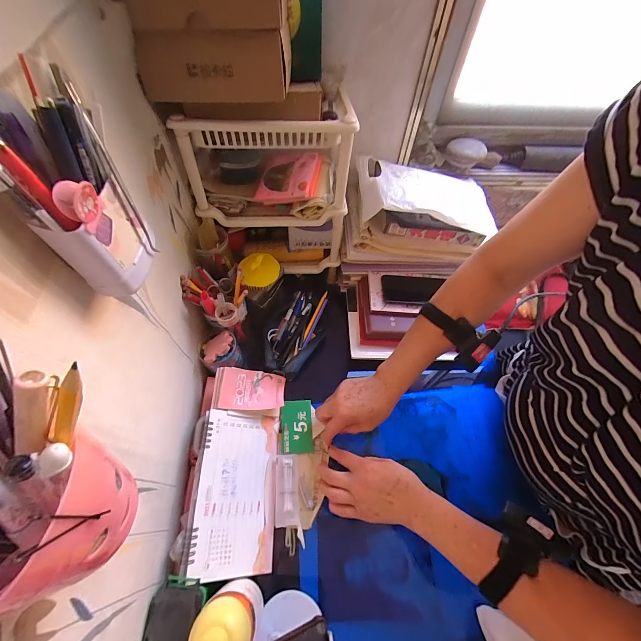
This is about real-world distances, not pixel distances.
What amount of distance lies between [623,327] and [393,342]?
37.3cm

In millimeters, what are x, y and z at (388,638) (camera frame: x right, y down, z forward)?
(94, 438, 414)

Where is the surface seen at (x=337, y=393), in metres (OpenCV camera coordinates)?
(0.028, 0.120, 0.496)

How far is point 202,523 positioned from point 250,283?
37.2 centimetres

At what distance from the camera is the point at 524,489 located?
19.49 inches

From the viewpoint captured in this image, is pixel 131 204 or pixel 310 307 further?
pixel 310 307

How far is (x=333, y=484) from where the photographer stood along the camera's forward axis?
0.46 m

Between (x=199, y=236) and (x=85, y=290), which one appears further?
(x=199, y=236)

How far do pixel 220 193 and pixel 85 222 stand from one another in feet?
1.15

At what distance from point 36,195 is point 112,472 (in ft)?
0.61

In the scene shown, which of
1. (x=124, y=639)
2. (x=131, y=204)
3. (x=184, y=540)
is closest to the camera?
(x=131, y=204)

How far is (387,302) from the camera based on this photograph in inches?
23.63

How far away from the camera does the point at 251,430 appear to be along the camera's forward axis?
1.649 feet

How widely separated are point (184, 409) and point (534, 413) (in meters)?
0.51

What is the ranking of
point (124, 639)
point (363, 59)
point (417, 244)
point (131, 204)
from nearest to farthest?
point (131, 204), point (124, 639), point (363, 59), point (417, 244)

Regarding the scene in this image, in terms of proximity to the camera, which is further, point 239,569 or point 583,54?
point 583,54

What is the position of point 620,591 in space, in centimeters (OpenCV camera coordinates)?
(43.4, 39.3, 43.6)

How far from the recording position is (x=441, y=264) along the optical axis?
25.29 inches

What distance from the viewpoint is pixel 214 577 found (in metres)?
0.39

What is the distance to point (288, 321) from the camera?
2.047 feet

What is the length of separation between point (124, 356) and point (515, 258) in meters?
0.46

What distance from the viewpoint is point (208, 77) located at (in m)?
0.35

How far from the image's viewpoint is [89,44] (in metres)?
0.29
